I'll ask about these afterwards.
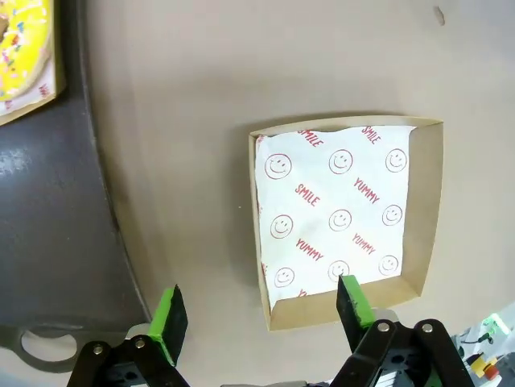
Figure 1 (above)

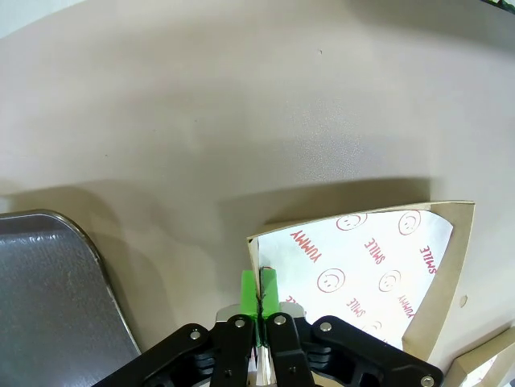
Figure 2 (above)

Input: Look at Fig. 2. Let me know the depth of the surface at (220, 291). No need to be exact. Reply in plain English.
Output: 7 inches.
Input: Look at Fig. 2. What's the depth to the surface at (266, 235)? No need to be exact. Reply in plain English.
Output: Maybe 6 inches.
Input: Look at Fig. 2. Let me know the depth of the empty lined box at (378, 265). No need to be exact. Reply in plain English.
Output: 6 inches or so.
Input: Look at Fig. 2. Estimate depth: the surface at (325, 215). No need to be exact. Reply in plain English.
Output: About 6 inches.
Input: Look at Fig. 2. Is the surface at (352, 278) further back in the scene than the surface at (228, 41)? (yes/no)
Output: yes
